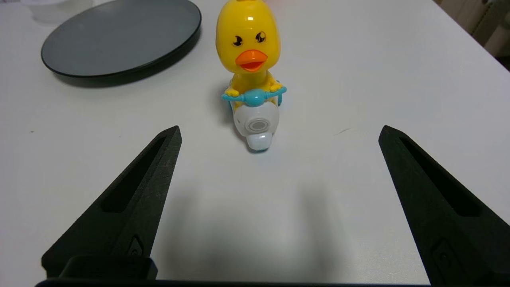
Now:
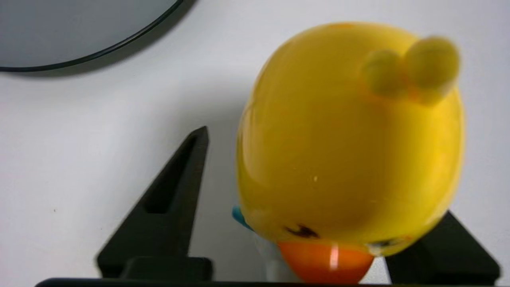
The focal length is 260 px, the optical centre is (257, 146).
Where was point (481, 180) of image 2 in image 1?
[352, 94]
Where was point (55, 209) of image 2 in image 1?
[118, 135]
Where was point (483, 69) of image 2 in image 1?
[349, 54]
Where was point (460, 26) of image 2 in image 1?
[335, 40]
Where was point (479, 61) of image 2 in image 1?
[347, 51]
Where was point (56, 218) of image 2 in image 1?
[119, 138]
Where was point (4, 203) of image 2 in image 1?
[89, 136]
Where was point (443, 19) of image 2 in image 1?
[326, 38]
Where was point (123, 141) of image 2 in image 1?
[154, 105]
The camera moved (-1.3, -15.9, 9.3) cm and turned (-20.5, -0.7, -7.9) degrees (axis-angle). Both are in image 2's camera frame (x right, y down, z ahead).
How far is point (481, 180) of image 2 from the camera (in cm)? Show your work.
In image 1: (352, 94)
Lens distortion: small
Without the rotation = (352, 94) rotated by (20.5, 0.7, 7.9) degrees = (384, 2)
Parallax in y = 2 - 180 = -178 px
Pixels from centre = 2 - 146 = -144 px
Depth = (focal length × move down - pixels from centre × move ahead) / parallax = (260 × (-15.9) - (-144) × 9.3) / (-178) = (-4134 - (-1339.2)) / (-178) = -2794.8 / (-178) = 15.7 cm
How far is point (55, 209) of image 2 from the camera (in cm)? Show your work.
In image 1: (118, 135)
Lens distortion: small
Without the rotation = (118, 135) rotated by (20.5, 0.7, 7.9) degrees = (118, 15)
Parallax in y = 15 - 209 = -194 px
Pixels from centre = 15 - 146 = -131 px
Depth = (focal length × move down - pixels from centre × move ahead) / parallax = (260 × (-15.9) - (-131) × 9.3) / (-194) = (-4134 - (-1218.3)) / (-194) = -2915.7 / (-194) = 15.0 cm
